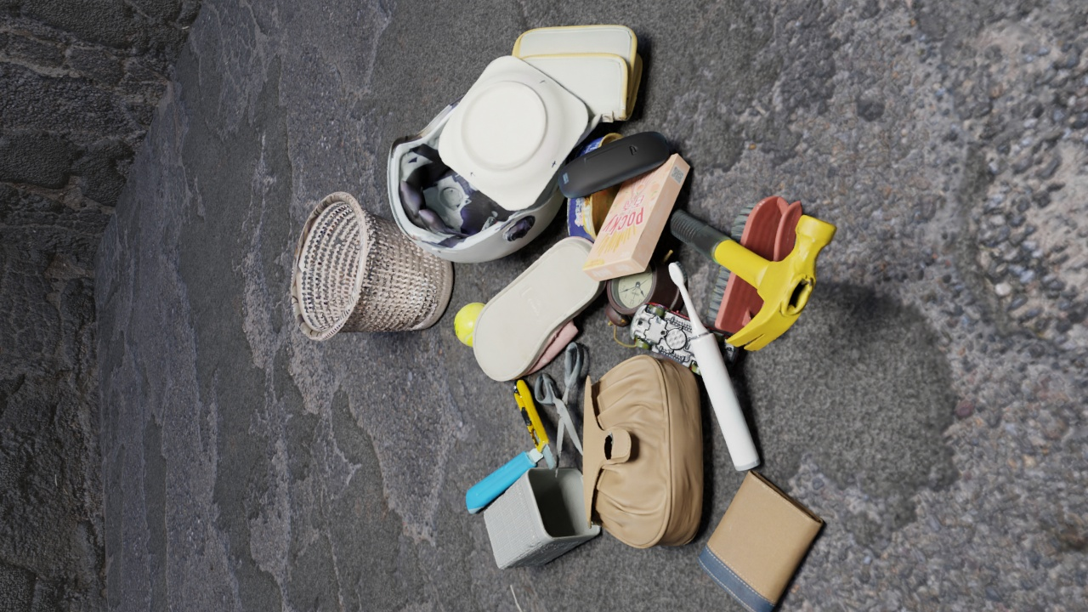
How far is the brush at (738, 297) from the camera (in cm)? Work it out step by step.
Edge pixels: (774, 196), (733, 333)
Actual span across the view: about 14.6 cm
Span in the image = sqrt((774 - 733)^2 + (333 - 196)^2) = 143 px
Focal length: about 780 px
Depth = focal length * actual span / span in the image = 780 * 14.6 / 143 = 79.6 cm
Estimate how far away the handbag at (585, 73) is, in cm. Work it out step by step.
Edge pixels: (512, 55), (639, 55)
Actual span across the view: about 16.0 cm
Span in the image = 639 - 512 = 127 px
Depth = focal length * actual span / span in the image = 780 * 16.0 / 127 = 98.3 cm
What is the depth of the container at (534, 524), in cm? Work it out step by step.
Edge pixels: (487, 532), (583, 498)
Actual span across the view: about 12.7 cm
Span in the image = sqrt((583 - 487)^2 + (532 - 498)^2) = 102 px
Depth = focal length * actual span / span in the image = 780 * 12.7 / 102 = 97.1 cm
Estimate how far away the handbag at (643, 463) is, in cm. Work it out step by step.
Edge pixels: (643, 354), (643, 549)
Actual span across the view: about 21.4 cm
Span in the image = 549 - 354 = 195 px
Depth = focal length * actual span / span in the image = 780 * 21.4 / 195 = 85.6 cm
